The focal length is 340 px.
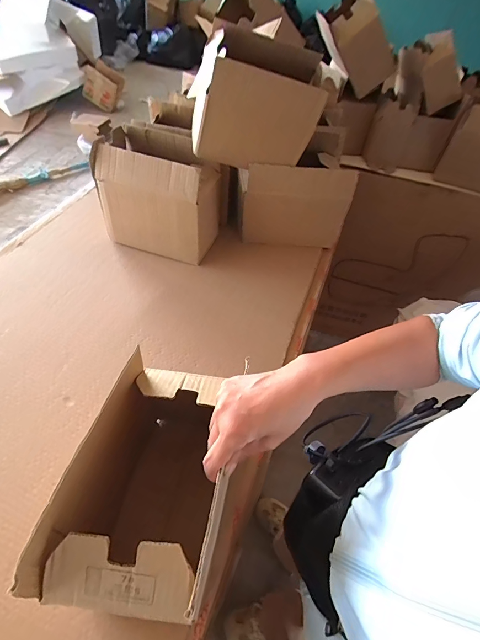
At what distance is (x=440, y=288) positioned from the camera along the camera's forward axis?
1401 mm

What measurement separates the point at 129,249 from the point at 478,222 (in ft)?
3.92

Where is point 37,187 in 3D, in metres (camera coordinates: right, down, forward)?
(-1.355, -0.883, 2.285)

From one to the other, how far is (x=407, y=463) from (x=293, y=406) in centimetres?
10.2

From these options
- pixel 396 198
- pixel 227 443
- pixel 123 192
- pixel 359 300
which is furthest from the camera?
pixel 359 300

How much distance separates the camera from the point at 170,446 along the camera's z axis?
0.53 m

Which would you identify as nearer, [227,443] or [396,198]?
[227,443]

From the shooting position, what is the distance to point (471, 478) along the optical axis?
251 millimetres

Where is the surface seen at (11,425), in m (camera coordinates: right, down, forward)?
(-0.353, 0.163, 0.528)

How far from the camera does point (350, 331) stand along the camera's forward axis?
1528mm

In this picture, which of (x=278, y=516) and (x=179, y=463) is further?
(x=278, y=516)

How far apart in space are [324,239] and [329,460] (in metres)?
0.58

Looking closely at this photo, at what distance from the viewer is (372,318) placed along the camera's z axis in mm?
1512

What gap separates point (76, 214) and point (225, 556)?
791 millimetres

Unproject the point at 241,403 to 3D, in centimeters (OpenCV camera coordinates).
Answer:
(0.2, 7.2, 29.7)

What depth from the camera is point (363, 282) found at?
1457mm

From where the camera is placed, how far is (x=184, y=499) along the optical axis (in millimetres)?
508

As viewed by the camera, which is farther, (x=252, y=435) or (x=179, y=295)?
(x=179, y=295)

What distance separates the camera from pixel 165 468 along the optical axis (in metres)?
0.52

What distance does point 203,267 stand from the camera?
787mm

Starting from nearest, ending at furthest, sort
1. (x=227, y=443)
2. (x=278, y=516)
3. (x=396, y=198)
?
(x=227, y=443), (x=278, y=516), (x=396, y=198)

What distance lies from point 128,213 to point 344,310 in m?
1.10

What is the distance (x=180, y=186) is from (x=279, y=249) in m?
0.30
